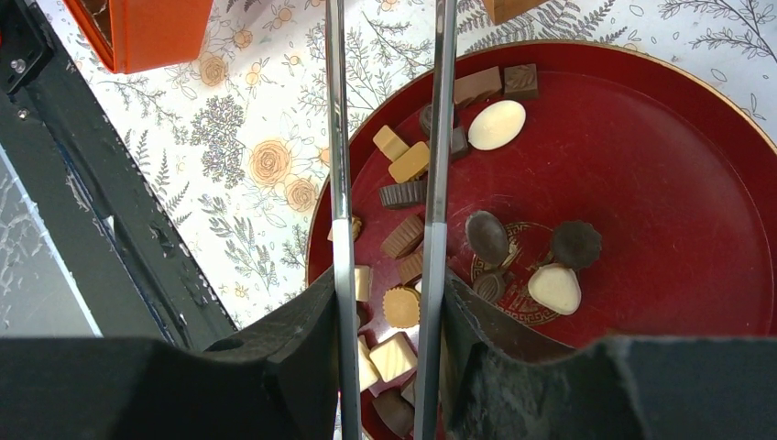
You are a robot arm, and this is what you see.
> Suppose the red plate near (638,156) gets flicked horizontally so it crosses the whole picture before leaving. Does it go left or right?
left
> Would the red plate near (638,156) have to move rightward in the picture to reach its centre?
no
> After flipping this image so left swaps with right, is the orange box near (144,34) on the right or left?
right
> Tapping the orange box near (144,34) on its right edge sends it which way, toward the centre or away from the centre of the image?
away from the centre
